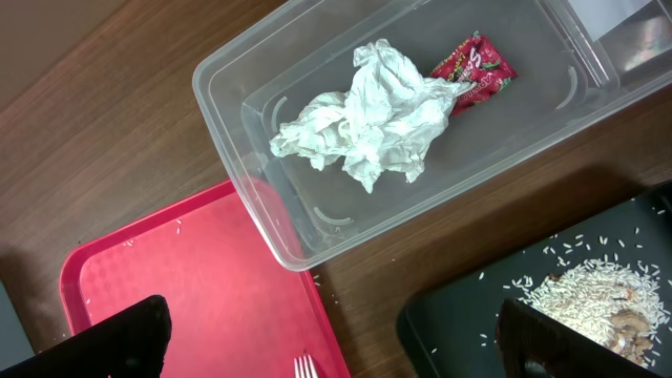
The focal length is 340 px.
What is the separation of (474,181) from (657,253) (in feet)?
0.584

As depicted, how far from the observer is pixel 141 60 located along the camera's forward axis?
401mm

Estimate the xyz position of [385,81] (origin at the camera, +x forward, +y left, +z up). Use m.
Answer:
(0.307, -0.048, 0.096)

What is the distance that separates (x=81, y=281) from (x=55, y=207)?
0.100 m

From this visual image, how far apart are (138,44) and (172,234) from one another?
23.0cm

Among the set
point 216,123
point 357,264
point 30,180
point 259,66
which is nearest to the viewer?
point 216,123

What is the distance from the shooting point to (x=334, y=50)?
0.348 metres

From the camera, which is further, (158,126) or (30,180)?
(30,180)

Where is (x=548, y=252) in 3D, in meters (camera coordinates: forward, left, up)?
(0.308, -0.197, -0.059)

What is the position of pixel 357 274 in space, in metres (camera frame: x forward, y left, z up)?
(0.345, -0.025, -0.088)

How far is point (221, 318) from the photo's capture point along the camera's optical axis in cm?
37.1

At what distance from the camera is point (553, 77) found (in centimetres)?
30.9

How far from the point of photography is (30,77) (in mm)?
432

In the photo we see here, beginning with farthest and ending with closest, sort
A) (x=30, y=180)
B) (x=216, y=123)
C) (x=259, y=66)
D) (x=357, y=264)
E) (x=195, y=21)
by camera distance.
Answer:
1. (x=30, y=180)
2. (x=195, y=21)
3. (x=357, y=264)
4. (x=259, y=66)
5. (x=216, y=123)

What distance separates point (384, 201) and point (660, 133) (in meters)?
0.248

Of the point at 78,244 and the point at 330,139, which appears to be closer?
the point at 330,139

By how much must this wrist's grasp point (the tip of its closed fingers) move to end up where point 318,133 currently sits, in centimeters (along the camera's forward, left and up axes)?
(22.2, 1.3, 8.5)

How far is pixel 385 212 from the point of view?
0.336 meters

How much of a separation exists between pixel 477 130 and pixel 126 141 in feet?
1.281

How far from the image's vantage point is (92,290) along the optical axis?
404mm

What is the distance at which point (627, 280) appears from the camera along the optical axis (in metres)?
0.295

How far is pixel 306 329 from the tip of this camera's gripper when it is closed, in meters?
0.281

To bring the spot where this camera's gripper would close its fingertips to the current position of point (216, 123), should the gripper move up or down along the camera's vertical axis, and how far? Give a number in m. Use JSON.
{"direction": "up", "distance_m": 0.086}

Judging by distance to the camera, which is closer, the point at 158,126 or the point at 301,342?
the point at 301,342

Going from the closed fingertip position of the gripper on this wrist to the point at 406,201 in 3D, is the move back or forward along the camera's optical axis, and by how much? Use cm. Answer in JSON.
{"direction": "forward", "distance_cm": 23.9}

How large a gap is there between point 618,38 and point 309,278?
336 millimetres

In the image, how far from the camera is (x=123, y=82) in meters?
0.405
